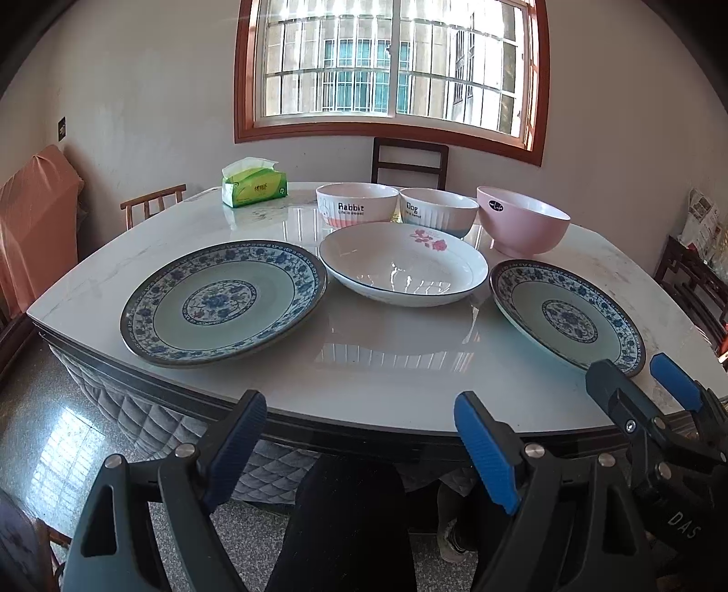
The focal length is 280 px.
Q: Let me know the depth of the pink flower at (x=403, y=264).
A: The depth of the pink flower at (x=403, y=264) is 0.314 m.
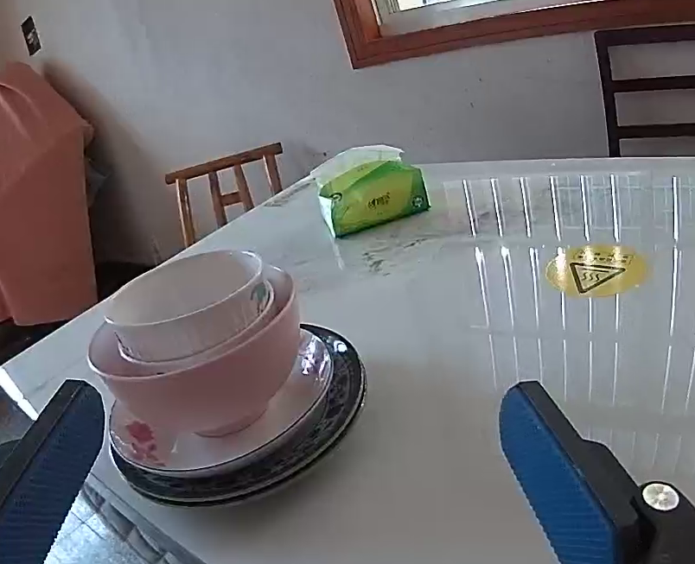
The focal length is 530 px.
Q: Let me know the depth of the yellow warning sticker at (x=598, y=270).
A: The depth of the yellow warning sticker at (x=598, y=270) is 0.461 m.
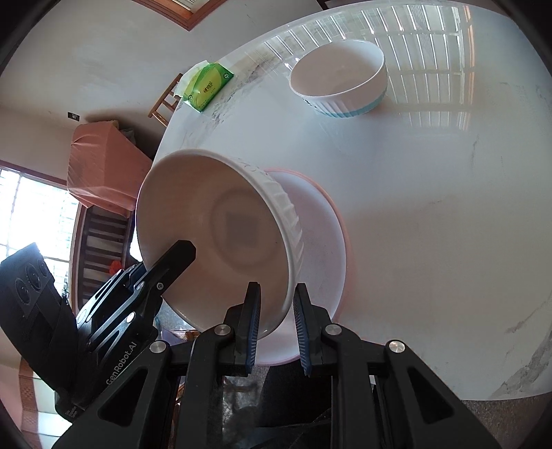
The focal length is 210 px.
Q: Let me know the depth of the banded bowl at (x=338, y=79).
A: The depth of the banded bowl at (x=338, y=79) is 0.216 m.
